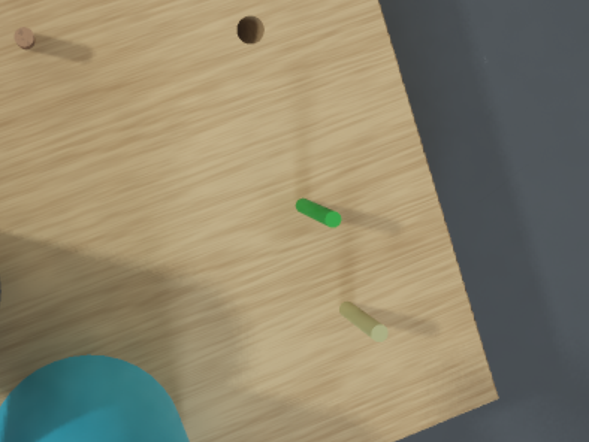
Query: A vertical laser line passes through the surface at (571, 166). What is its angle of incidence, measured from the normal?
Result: 0 degrees
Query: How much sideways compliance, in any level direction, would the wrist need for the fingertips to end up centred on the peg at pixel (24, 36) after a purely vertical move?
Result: 7 cm
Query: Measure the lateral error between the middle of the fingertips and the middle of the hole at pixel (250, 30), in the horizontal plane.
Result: 7 cm
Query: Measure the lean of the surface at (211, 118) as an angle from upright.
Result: 90 degrees
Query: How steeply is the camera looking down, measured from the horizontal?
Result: 73 degrees
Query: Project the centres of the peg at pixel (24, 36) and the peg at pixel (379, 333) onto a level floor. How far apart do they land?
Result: 11 cm
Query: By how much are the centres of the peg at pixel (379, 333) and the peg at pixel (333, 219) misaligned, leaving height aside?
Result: 3 cm
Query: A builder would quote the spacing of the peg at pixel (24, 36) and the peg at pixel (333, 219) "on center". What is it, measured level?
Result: 8 cm
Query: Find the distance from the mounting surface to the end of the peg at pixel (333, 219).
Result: 3 cm
